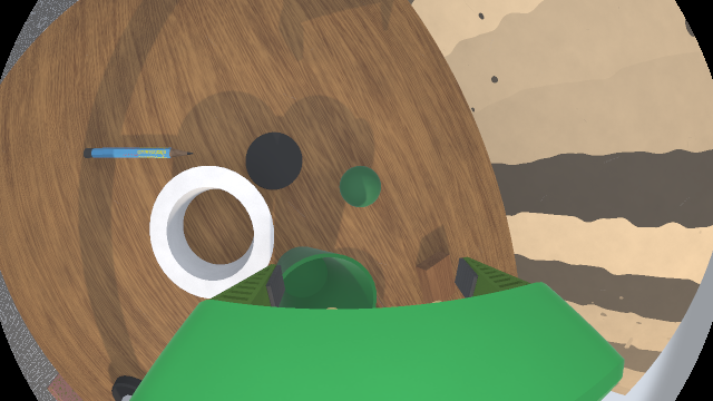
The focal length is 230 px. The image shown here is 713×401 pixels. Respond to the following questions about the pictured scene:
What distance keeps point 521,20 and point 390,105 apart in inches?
13.43

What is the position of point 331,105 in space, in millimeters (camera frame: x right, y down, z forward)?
(-28, -107, 247)

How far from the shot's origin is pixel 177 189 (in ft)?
0.48

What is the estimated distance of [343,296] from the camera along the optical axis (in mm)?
211

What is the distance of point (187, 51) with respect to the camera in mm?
174

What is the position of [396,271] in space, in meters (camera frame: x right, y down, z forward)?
(0.050, 0.090, 0.287)

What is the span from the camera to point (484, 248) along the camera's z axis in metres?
0.37

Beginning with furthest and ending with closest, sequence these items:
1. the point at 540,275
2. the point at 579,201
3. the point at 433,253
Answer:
1. the point at 540,275
2. the point at 579,201
3. the point at 433,253

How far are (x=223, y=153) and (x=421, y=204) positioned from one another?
0.24 metres

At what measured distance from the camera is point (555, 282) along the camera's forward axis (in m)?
0.49

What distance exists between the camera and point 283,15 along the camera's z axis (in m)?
0.22

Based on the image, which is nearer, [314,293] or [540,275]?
[314,293]

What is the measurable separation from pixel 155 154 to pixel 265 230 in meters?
0.14

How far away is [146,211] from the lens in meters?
0.17

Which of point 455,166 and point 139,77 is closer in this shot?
point 139,77

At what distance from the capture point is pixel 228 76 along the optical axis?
0.20 metres

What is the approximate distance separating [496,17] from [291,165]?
0.48 meters

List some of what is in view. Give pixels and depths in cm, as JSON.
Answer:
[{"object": "ball", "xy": [360, 186], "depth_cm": 21.9}, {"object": "pencil", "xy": [134, 153], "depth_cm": 15.2}, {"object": "cap", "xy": [273, 160], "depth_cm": 21.2}, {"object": "cup", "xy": [324, 281], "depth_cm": 24.4}]
